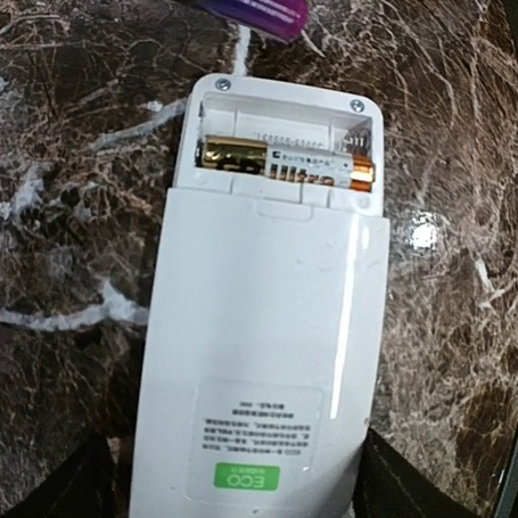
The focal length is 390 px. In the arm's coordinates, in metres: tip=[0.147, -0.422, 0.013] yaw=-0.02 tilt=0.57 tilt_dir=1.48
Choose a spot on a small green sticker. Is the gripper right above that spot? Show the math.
Small green sticker: pixel (231, 475)
Where the gripper would land: (232, 453)
Error right in the image ≈ -0.001 m
Error up in the image ≈ 0.000 m
Image right, in the arm's axes = (cos(yaw), sin(yaw)) = (cos(-0.02), sin(-0.02)) = (1.000, -0.020)
Image up, in the arm's axes = (-sin(yaw), cos(yaw)) = (0.020, 1.000)
Move = error right * image right + error up * image up = -0.001 * (1.000, -0.020) + 0.000 * (0.020, 1.000) = (-0.001, 0.000) m
New position = tip + move = (0.147, -0.422) + (-0.001, 0.000) = (0.146, -0.422) m
Distance to move = sqrt((-0.001)^2 + 0.000^2) = 0.001 m
Lined up (within 0.02 m)? 0.001 < 0.02, so yes
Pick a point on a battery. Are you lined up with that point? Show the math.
Battery: pixel (290, 164)
Where the gripper would land: (232, 453)
Error right in the image ≈ 0.015 m
Error up in the image ≈ 0.072 m
Image right, in the arm's axes = (cos(yaw), sin(yaw)) = (cos(-0.02), sin(-0.02)) = (1.000, -0.020)
Image up, in the arm's axes = (-sin(yaw), cos(yaw)) = (0.020, 1.000)
Move = error right * image right + error up * image up = 0.015 * (1.000, -0.020) + 0.072 * (0.020, 1.000) = (0.016, 0.072) m
New position = tip + move = (0.147, -0.422) + (0.016, 0.072) = (0.163, -0.350) m
Distance to move = sqrt(0.016^2 + 0.072^2) = 0.074 m
Lined up (within 0.02 m)? 0.074 >= 0.02, so no
